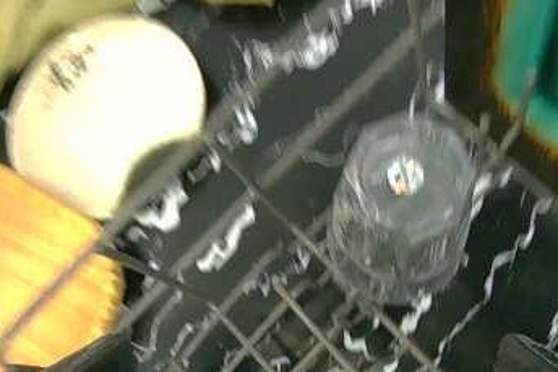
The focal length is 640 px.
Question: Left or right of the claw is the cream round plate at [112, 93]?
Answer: left

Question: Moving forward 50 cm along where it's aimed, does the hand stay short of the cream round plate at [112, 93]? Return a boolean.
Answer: false

